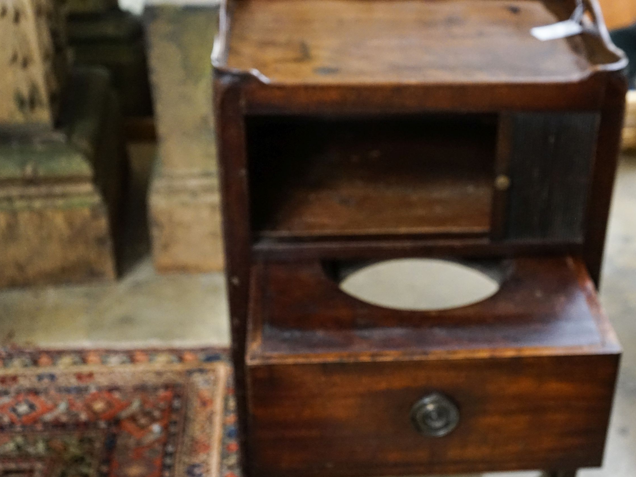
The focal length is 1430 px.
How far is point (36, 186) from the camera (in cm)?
219.5
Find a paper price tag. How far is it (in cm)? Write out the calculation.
Pixel: (556, 30)
Edge pixels: (529, 32), (581, 26)
Size in pixels = √((581 − 529)² + (32 − 26)²) = 52 px
Real size ≈ 6.4 cm
Depth = focal length × real size ÷ size in pixels = 1430 × 6.4 ÷ 52 = 176.0 cm
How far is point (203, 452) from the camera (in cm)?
191.4
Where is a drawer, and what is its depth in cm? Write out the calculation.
Pixel: (426, 415)
Edge pixels: (251, 425), (609, 407)
Size in pixels = √((609 − 251)² + (425 − 407)²) = 358 px
Real size ≈ 39.6 cm
Depth = focal length × real size ÷ size in pixels = 1430 × 39.6 ÷ 358 = 158.2 cm
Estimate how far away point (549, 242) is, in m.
1.696
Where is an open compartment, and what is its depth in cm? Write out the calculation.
Pixel: (372, 176)
Edge pixels: (250, 178), (494, 173)
Size in pixels = √((494 − 250)² + (178 − 173)²) = 244 px
Real size ≈ 31.1 cm
Depth = focal length × real size ÷ size in pixels = 1430 × 31.1 ÷ 244 = 182.3 cm
